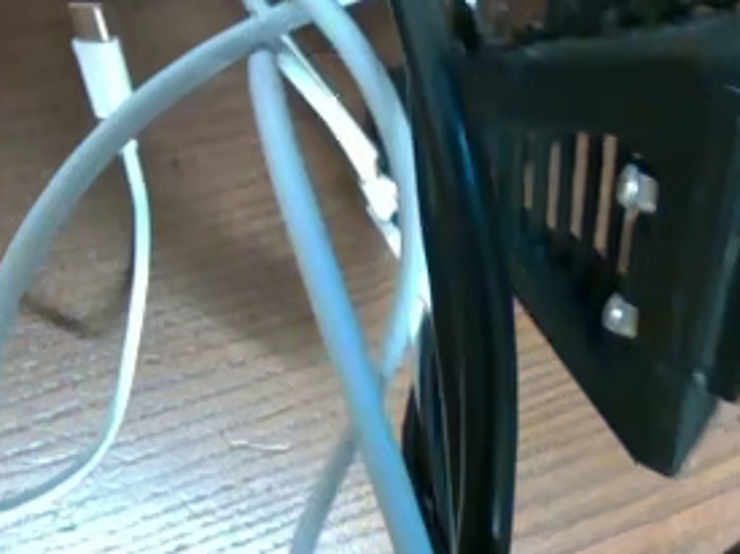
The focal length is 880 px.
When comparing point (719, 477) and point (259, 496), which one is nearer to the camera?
point (259, 496)

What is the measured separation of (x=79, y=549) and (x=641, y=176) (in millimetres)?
156

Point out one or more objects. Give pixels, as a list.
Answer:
- black cable [461, 297]

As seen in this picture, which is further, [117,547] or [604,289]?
[117,547]

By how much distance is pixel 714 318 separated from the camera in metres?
0.095

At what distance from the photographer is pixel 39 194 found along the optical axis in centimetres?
19.6

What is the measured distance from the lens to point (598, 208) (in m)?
0.113

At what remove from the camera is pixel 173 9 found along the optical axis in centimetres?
20.4

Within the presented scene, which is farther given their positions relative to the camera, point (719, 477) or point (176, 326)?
point (719, 477)

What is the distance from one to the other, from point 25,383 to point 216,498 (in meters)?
0.049

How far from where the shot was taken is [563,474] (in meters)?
0.238

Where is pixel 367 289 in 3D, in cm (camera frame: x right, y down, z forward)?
(0.0, 0.3, 21.9)

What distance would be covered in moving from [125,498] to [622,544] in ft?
0.454

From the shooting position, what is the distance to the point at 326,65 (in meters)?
0.215

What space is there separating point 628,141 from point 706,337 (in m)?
0.024

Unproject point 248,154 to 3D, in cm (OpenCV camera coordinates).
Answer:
(-2.7, -2.8, 21.0)

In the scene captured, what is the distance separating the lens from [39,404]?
19.6 centimetres

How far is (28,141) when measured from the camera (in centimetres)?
19.5
